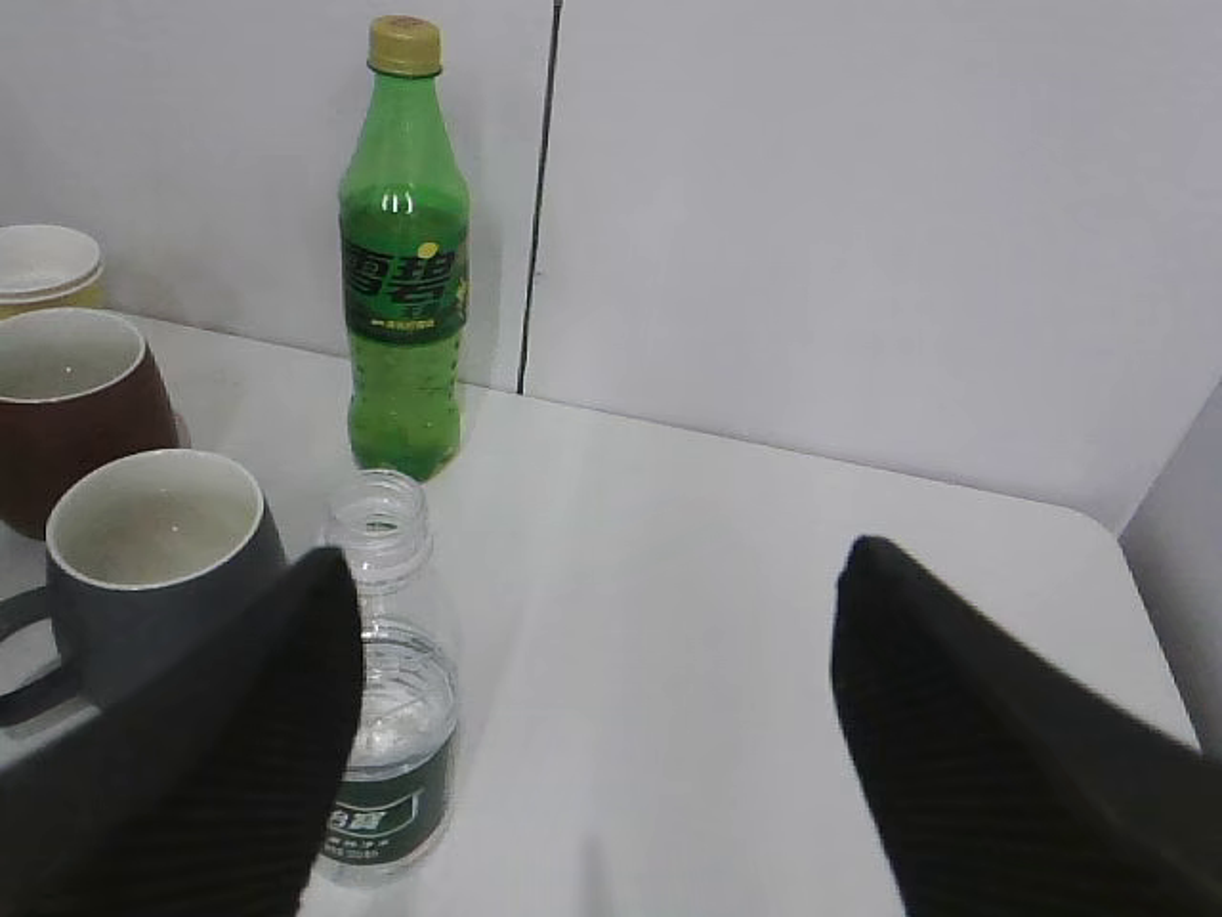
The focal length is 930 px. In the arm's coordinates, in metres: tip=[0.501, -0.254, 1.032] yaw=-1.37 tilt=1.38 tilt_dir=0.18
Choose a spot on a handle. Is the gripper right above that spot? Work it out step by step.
Handle: at (23, 610)
Where the gripper would land: below the picture
Offset right in the picture ≈ -0.223 m
Offset up in the picture ≈ 0.207 m
Picture right, in the arm's axes = (cos(yaw), sin(yaw)) = (cos(-1.37), sin(-1.37)) = (0.199, -0.980)
Picture up, in the arm's axes = (-sin(yaw), cos(yaw)) = (0.980, 0.199)
Move = offset right · picture right + offset up · picture up = -0.223 · (0.199, -0.980) + 0.207 · (0.980, 0.199) = (0.158, 0.260) m
New position = tip + move = (0.501, -0.254) + (0.158, 0.260) = (0.659, 0.006) m
Length of the move = √(0.158² + 0.260²) = 0.304 m
Lined up (within 0.02 m)? 0.304 ≥ 0.02, so no
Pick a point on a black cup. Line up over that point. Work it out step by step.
Black cup: at (163, 539)
Where the gripper would land: below the picture
Offset right in the picture ≈ -0.165 m
Offset up in the picture ≈ 0.219 m
Picture right, in the arm's axes = (cos(yaw), sin(yaw)) = (cos(-1.37), sin(-1.37)) = (0.199, -0.980)
Picture up, in the arm's axes = (-sin(yaw), cos(yaw)) = (0.980, 0.199)
Move = offset right · picture right + offset up · picture up = -0.165 · (0.199, -0.980) + 0.219 · (0.980, 0.199) = (0.182, 0.205) m
New position = tip + move = (0.501, -0.254) + (0.182, 0.205) = (0.683, -0.049) m
Length of the move = √(0.182² + 0.205²) = 0.274 m
Lined up before moving (within 0.02 m)? 0.274 ≥ 0.02, so no
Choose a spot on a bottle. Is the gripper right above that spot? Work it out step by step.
Bottle: at (405, 205)
Where the gripper would land: below the picture
Offset right in the picture ≈ -0.079 m
Offset up in the picture ≈ 0.333 m
Picture right, in the arm's axes = (cos(yaw), sin(yaw)) = (cos(-1.37), sin(-1.37)) = (0.199, -0.980)
Picture up, in the arm's axes = (-sin(yaw), cos(yaw)) = (0.980, 0.199)
Move = offset right · picture right + offset up · picture up = -0.079 · (0.199, -0.980) + 0.333 · (0.980, 0.199) = (0.311, 0.144) m
New position = tip + move = (0.501, -0.254) + (0.311, 0.144) = (0.812, -0.110) m
Length of the move = √(0.311² + 0.144²) = 0.343 m
Lined up (within 0.02 m)? 0.343 ≥ 0.02, so no
